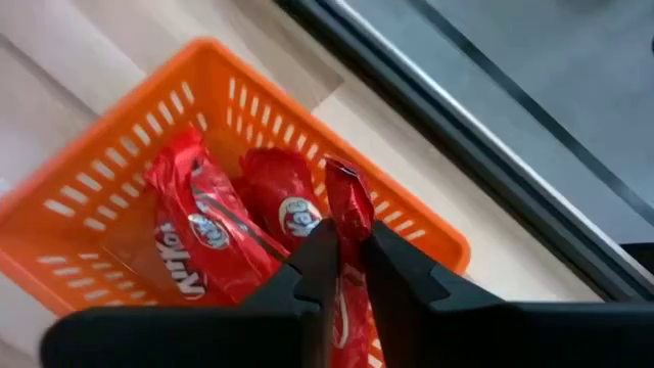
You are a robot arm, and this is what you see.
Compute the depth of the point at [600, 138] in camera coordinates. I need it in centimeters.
158.6cm
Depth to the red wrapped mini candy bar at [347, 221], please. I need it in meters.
0.096m
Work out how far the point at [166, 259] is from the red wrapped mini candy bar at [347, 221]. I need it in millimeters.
94mm
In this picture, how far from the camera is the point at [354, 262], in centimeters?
9.9cm
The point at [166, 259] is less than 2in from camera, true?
nope
